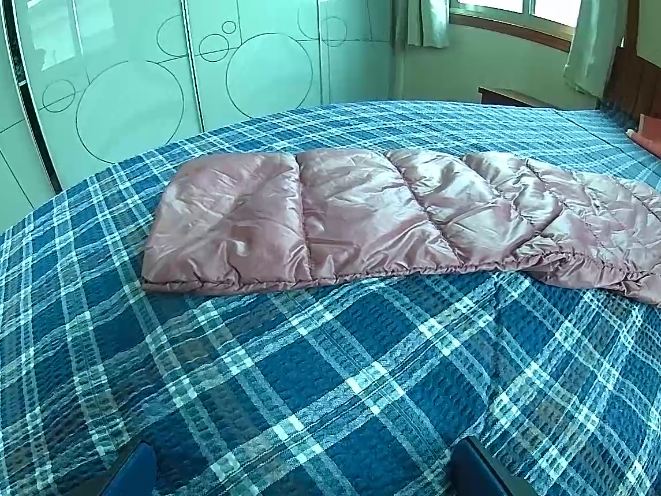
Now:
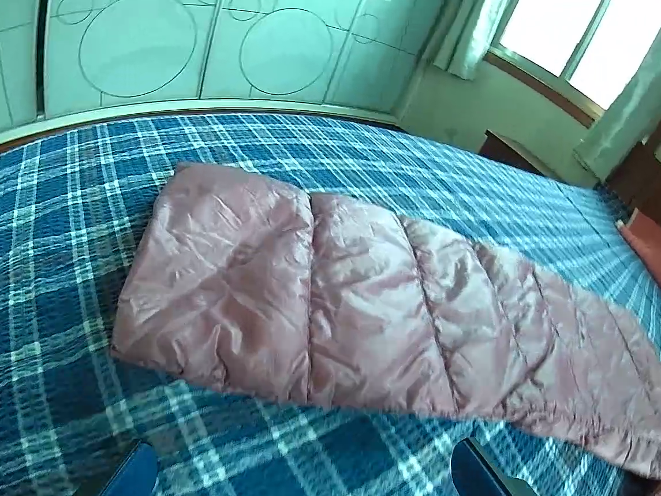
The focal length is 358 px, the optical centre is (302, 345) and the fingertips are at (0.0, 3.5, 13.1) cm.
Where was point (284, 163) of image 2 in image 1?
[275, 146]
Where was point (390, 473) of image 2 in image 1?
[412, 336]
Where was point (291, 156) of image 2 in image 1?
[279, 140]
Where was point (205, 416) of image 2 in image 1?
[230, 324]
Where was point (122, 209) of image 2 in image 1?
[144, 211]
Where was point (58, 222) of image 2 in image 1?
[93, 234]
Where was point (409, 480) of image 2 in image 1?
[432, 339]
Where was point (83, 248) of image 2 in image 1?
[117, 243]
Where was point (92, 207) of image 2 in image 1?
[120, 217]
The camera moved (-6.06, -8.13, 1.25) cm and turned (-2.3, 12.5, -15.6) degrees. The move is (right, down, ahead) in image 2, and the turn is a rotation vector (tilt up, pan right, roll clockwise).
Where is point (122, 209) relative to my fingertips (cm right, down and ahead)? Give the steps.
Same point in image 1: (144, 211)
Lens distortion: too large to triangulate
Estimated depth ≈ 21.8 cm
Right of the camera ≈ -12.9 cm
Down from the camera ≈ -9.7 cm
Offset = (right, down, depth) - fingertips = (-12.9, -9.7, 21.8) - (0.0, 3.5, 13.1) = (-12.9, -13.2, 8.7) cm
Between the fingers? no
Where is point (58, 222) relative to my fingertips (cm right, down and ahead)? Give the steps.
Same point in image 1: (93, 234)
Lens distortion: too large to triangulate
Estimated depth ≈ 19.9 cm
Right of the camera ≈ -17.4 cm
Down from the camera ≈ -8.8 cm
Offset = (right, down, depth) - fingertips = (-17.4, -8.8, 19.9) - (0.0, 3.5, 13.1) = (-17.4, -12.3, 6.8) cm
Between the fingers? no
